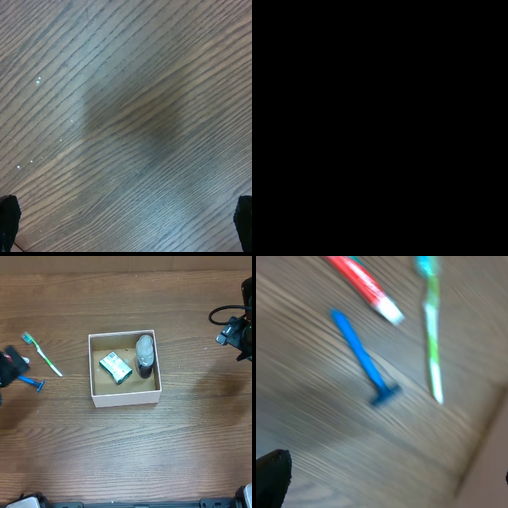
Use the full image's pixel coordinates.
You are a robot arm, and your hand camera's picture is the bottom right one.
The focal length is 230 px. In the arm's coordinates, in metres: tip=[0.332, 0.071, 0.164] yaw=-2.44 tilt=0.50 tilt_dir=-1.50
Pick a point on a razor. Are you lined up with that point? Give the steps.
Razor: at (360, 357)
Where the gripper would land: (350, 402)
Offset right in the picture ≈ 0.009 m
Offset up in the picture ≈ 0.051 m
Picture right, in the arm's axes = (cos(yaw), sin(yaw)) = (cos(-2.44), sin(-2.44)) = (-0.764, -0.645)
Picture up, in the arm's axes = (-sin(yaw), cos(yaw)) = (0.645, -0.764)
Move = offset right · picture right + offset up · picture up = 0.009 · (-0.764, -0.645) + 0.051 · (0.645, -0.764) = (0.026, -0.045) m
Goal = tip + move = (0.332, 0.071) + (0.026, -0.045) = (0.358, 0.026) m
Distance to move = √(0.026² + (-0.045)²) = 0.052 m
Lined up (within 0.02 m)? 0.052 ≥ 0.02, so no
